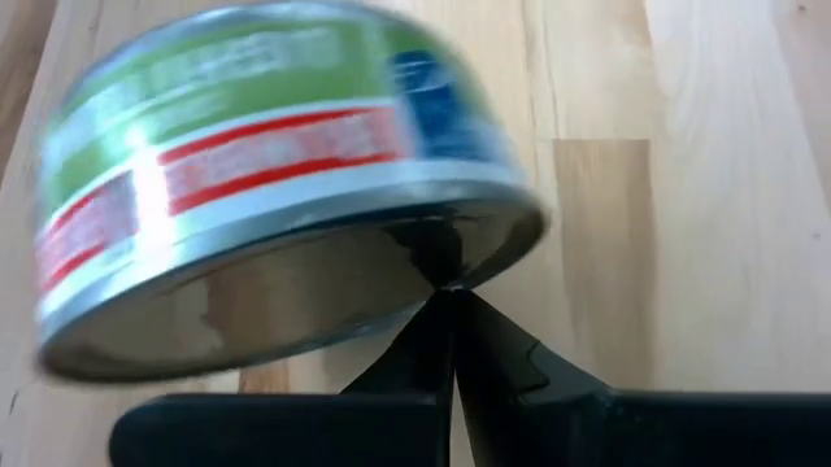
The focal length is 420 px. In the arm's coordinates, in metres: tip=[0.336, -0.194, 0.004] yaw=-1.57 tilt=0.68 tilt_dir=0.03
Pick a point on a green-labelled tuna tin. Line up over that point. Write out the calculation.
Green-labelled tuna tin: at (283, 187)
Where the gripper would land: (457, 310)
Offset right in the image ≈ -0.022 m
Offset up in the image ≈ 0.001 m
Image right, in the arm's axes = (cos(yaw), sin(yaw)) = (cos(-1.57), sin(-1.57)) = (0.001, -1.000)
Image up, in the arm's axes = (-sin(yaw), cos(yaw)) = (1.000, 0.001)
Move = offset right * image right + offset up * image up = -0.022 * (0.001, -1.000) + 0.001 * (1.000, 0.001) = (0.001, 0.022) m
Target = tip + move = (0.336, -0.194) + (0.001, 0.022) = (0.337, -0.172) m
Length of the move = sqrt(0.001^2 + 0.022^2) = 0.022 m
Lined up to begin with (within 0.02 m)? 0.022 >= 0.02, so no
